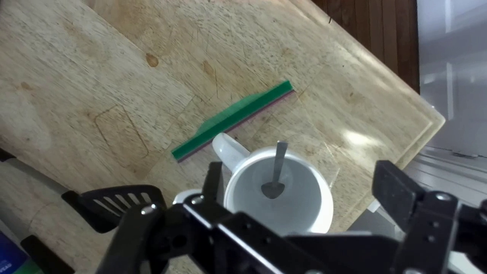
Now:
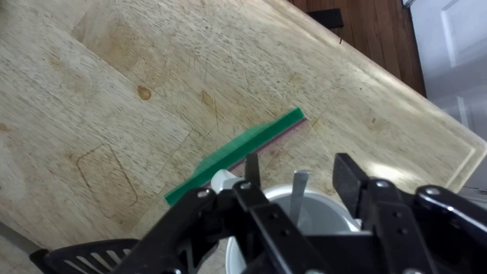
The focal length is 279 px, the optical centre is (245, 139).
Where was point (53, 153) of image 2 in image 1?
[72, 111]
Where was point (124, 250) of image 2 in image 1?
[141, 193]
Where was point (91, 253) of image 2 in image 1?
[115, 195]
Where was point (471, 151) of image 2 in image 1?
[429, 124]
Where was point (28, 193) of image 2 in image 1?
[53, 144]
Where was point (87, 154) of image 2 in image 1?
[103, 113]
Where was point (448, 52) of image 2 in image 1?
[445, 16]
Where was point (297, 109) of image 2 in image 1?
[287, 81]
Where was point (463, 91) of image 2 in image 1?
[454, 57]
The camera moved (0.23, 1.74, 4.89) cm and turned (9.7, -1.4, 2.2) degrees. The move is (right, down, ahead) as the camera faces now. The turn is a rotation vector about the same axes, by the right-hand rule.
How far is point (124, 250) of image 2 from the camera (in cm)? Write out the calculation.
Same point in image 1: (141, 193)
Lens distortion: small
With the camera's turn undone = (141, 193) rotated by (-9.7, 1.4, -2.2) degrees = (147, 248)
Parallax in x = 147 − 124 = 23 px
Pixels from centre = 147 − 245 = -98 px
Depth = (focal length × move right − pixels from centre × move ahead) ÷ parallax = (279 × 0.23 − (-98) × 4.89) ÷ 23 = (64.17 − (-479.22)) ÷ 23 = 543.39 ÷ 23 = 23.6 cm
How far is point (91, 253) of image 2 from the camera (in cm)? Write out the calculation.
Same point in image 1: (115, 195)
Lens distortion: small
With the camera's turn undone = (115, 195) rotated by (-9.7, 1.4, -2.2) degrees = (120, 251)
Parallax in x = 120 − 91 = 29 px
Pixels from centre = 120 − 245 = -125 px
Depth = (focal length × move right − pixels from centre × move ahead) ÷ parallax = (279 × 0.23 − (-125) × 4.89) ÷ 29 = (64.17 − (-611.25)) ÷ 29 = 675.42 ÷ 29 = 23.3 cm
